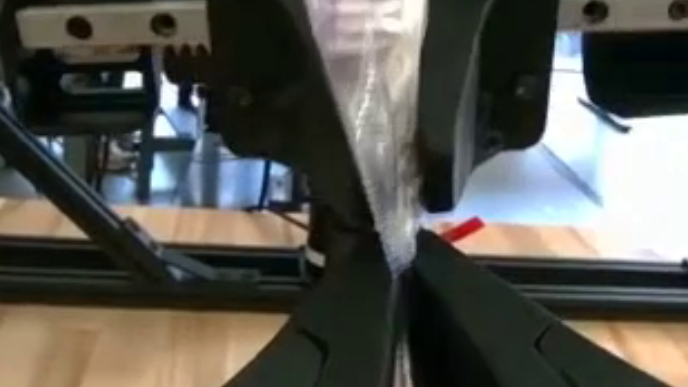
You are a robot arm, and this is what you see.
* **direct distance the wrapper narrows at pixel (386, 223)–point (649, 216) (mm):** 3050
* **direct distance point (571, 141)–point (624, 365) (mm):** 3869
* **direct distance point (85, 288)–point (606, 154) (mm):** 3394
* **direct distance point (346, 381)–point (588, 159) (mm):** 3651
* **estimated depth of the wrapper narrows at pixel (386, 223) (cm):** 10
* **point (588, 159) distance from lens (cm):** 351
